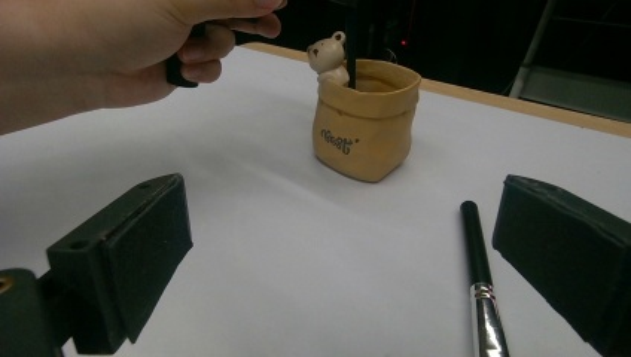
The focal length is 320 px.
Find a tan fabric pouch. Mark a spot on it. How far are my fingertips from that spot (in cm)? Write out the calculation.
Where the fingertips would meet: pixel (340, 196), depth ~ 11.2 cm
Tan fabric pouch: pixel (365, 115), depth ~ 22.8 cm
Ahead = object depth - fingertip depth = 22.8 - 11.2 = 11.6 cm
Right of the fingertips ~ 2.7 cm
Down from the fingertips ~ -5.1 cm
Distance = sqrt(ahead**2 + right**2 + down**2) = sqrt(11.6**2 + 2.7**2 + (-5.1)**2) = 13.0 cm
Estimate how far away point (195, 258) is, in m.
0.206
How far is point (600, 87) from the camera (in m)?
1.287
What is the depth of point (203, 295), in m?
0.185
